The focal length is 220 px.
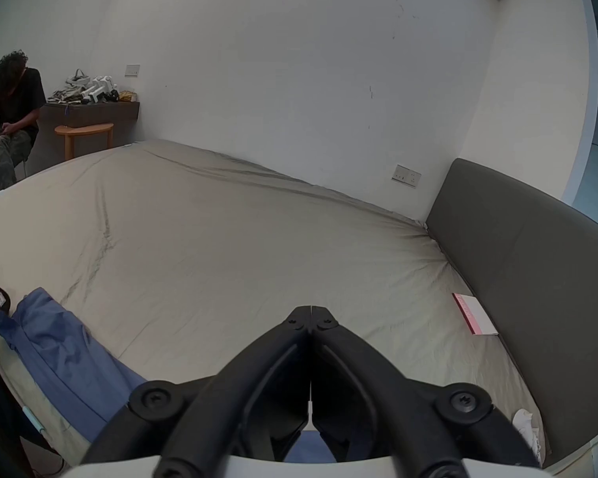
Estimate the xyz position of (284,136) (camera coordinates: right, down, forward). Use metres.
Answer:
(-0.094, -0.610, 1.241)

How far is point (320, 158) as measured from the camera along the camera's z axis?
1277 millimetres

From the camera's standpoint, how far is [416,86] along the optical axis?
3.169ft

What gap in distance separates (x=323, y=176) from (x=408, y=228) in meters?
0.602

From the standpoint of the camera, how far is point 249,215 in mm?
814

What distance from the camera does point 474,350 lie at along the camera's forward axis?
48.1 centimetres

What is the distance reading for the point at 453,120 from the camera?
1.013 m

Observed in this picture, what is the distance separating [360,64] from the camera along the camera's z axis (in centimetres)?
96.2

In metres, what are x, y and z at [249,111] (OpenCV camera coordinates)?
(-0.312, -0.763, 1.190)

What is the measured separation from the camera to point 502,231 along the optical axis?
2.122ft

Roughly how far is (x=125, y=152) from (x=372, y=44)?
1546 millimetres

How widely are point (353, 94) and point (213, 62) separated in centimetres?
91.8

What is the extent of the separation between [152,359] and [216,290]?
0.218m

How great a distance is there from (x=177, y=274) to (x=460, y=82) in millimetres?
1678

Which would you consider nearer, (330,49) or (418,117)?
(330,49)

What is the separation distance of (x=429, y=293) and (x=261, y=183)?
90.7 centimetres

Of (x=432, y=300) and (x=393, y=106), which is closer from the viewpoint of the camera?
(x=432, y=300)

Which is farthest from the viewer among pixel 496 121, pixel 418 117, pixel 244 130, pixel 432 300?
pixel 244 130

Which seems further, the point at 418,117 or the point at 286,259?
the point at 418,117

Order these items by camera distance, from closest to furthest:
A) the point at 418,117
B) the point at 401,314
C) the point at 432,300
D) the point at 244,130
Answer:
1. the point at 401,314
2. the point at 432,300
3. the point at 418,117
4. the point at 244,130

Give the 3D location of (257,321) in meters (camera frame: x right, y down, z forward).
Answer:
(-0.089, 0.175, 0.453)

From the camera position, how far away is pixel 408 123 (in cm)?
108.4

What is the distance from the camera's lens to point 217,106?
1.192 metres
